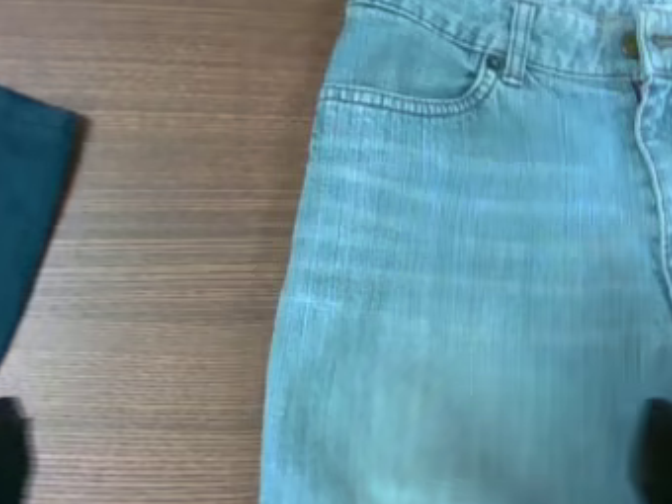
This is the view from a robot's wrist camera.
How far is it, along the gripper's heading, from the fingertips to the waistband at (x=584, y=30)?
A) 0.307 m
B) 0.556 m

A

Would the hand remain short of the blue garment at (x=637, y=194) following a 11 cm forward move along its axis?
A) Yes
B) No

A

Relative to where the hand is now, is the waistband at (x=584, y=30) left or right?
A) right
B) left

A

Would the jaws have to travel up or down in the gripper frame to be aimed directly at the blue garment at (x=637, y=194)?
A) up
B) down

B

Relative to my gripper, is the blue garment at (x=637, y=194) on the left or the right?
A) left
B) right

B

